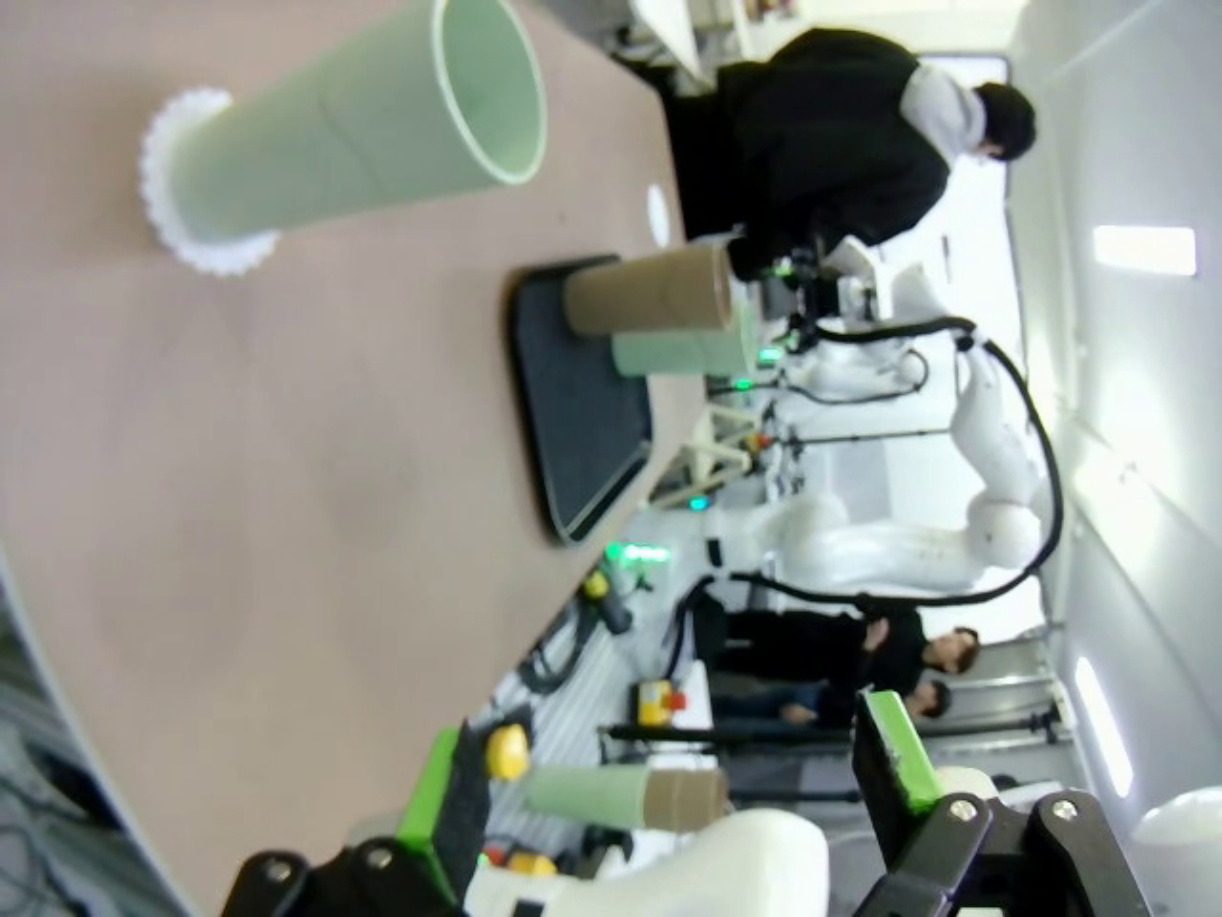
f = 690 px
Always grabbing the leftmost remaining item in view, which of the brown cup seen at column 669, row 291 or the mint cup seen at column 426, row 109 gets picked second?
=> the brown cup
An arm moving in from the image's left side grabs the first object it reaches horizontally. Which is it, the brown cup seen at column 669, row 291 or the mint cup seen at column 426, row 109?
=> the mint cup
